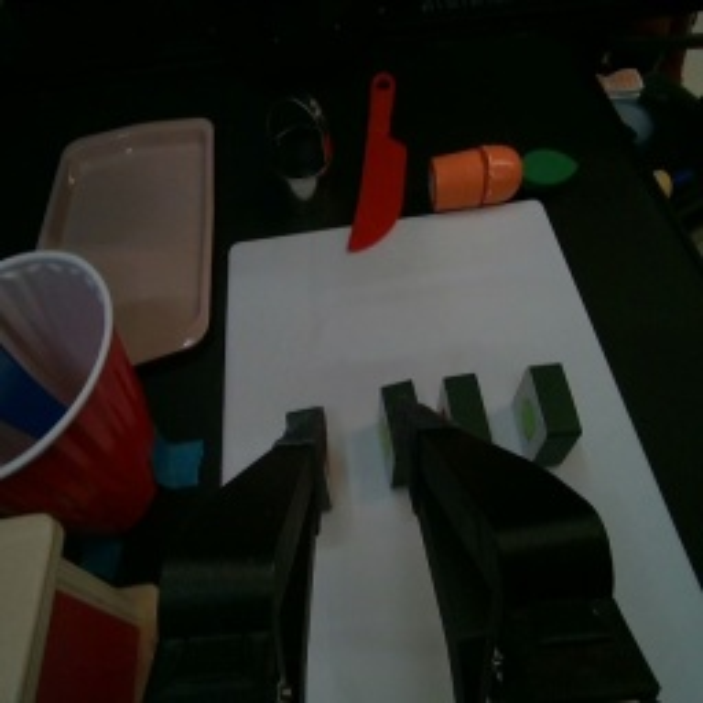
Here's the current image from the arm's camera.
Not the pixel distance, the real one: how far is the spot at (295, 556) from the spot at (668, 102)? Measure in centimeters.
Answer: Straight line: 71.1 centimeters.
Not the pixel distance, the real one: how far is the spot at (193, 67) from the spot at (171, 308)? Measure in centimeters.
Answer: Straight line: 24.0 centimeters.
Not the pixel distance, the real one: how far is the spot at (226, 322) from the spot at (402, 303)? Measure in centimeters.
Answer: Straight line: 11.9 centimeters.
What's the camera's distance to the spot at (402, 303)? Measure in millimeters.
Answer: Estimated at 286 millimeters.
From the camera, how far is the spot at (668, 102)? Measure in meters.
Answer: That's 0.569 meters.
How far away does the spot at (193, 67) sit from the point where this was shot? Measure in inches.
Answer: Depth: 16.7 inches.
